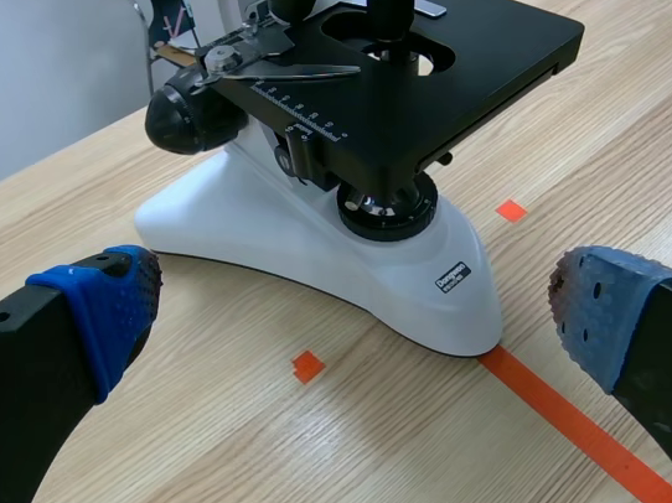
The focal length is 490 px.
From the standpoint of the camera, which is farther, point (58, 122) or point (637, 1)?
point (58, 122)

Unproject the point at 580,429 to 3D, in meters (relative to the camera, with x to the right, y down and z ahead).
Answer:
(0.148, 0.108, 0.294)

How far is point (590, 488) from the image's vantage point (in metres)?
0.27

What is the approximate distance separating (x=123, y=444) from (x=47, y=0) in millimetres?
1289

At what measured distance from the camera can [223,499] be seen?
0.936ft

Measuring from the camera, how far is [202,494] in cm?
28.8

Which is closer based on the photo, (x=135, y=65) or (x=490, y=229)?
(x=490, y=229)

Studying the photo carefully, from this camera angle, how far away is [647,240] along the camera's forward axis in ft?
1.25

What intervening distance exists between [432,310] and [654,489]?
15.6cm

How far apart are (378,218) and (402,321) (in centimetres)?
6.8

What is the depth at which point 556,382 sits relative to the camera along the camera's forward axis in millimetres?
315

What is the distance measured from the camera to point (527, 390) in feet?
1.02

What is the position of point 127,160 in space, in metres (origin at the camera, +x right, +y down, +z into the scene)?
(-0.221, -0.096, 0.509)

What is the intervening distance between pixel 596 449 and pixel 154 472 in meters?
0.27

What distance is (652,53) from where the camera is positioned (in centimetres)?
53.4

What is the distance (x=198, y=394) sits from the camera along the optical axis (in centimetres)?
33.1

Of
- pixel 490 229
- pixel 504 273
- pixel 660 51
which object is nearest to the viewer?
pixel 504 273

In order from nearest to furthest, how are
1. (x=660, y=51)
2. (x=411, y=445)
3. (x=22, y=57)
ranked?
(x=411, y=445), (x=660, y=51), (x=22, y=57)

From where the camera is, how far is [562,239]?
387 mm

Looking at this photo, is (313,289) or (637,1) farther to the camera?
(637,1)

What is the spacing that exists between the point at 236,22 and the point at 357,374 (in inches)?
9.17

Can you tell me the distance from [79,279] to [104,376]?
0.067ft

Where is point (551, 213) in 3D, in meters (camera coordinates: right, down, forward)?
(0.176, -0.031, 0.406)
